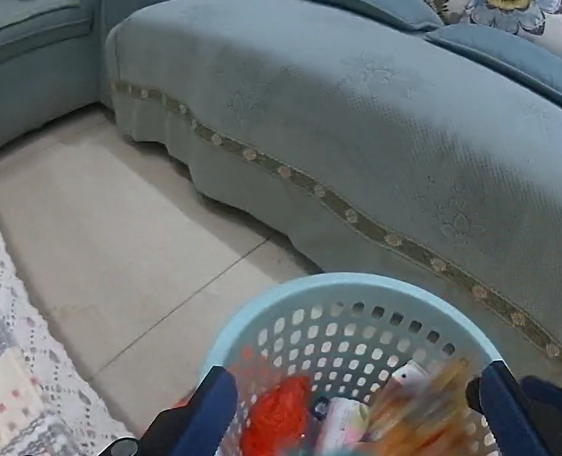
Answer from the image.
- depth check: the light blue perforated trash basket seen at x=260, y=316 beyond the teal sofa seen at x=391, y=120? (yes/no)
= no
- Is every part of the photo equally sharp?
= No, some of the things low in the photo, near the gripper, are smeared by motion blur.
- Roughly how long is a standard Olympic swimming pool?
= 50 metres
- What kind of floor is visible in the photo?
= Light-coloured tile
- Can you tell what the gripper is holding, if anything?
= Not for certain, as there is only a blurry orange-brown shape between its dark fingers.
